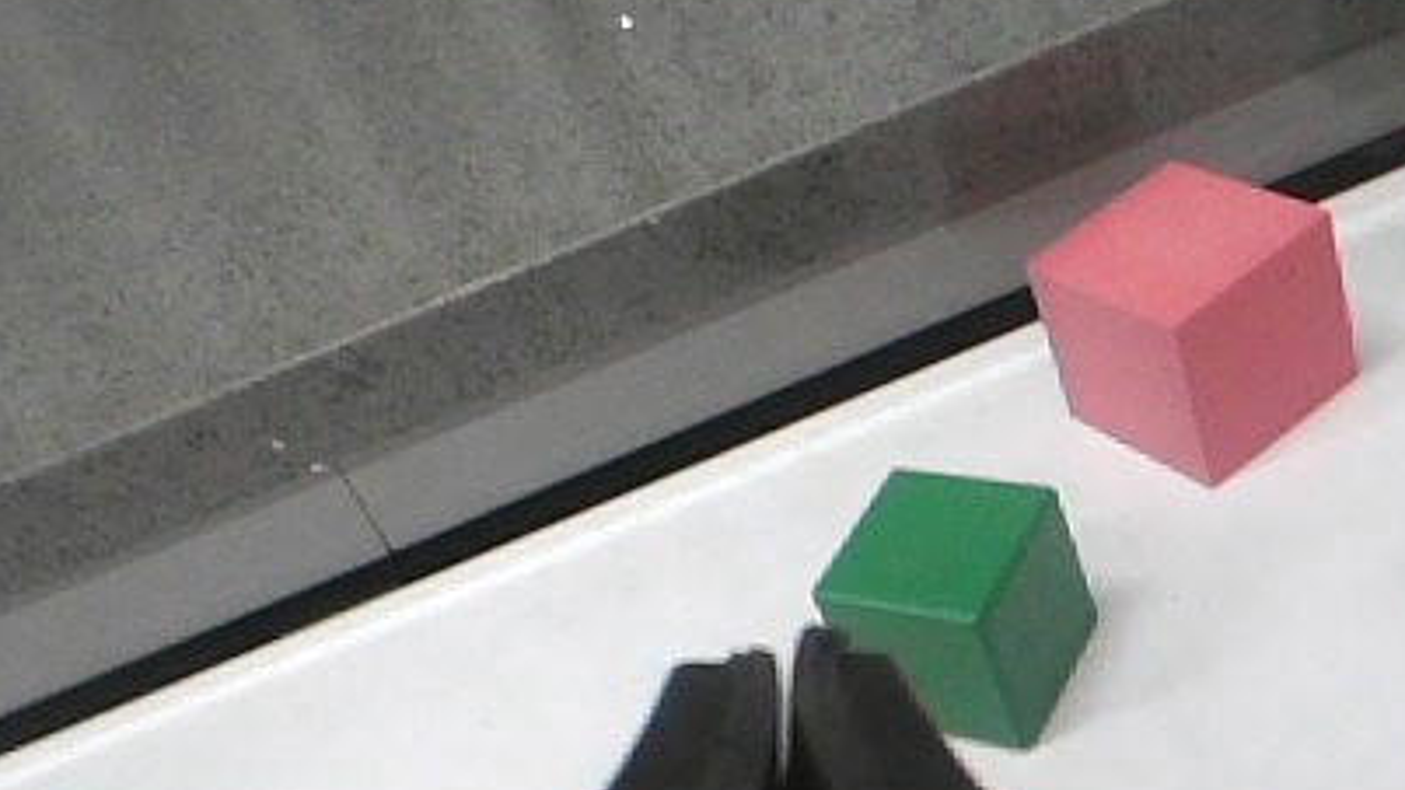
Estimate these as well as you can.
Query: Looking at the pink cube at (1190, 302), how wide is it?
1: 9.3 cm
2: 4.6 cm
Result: 1
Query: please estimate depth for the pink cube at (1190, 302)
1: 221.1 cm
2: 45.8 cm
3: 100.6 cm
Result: 2
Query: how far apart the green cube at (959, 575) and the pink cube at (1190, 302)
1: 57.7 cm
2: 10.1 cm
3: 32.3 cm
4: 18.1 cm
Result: 2
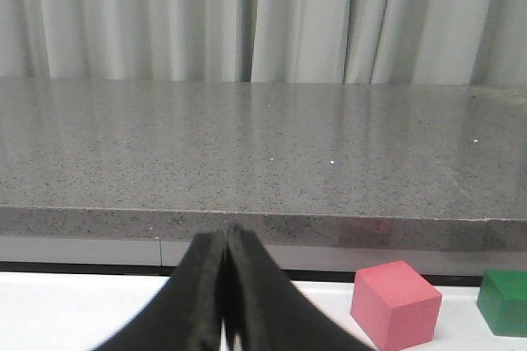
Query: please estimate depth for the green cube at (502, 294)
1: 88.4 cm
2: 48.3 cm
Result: 2
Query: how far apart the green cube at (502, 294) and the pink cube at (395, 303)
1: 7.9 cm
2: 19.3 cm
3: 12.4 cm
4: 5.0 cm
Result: 3
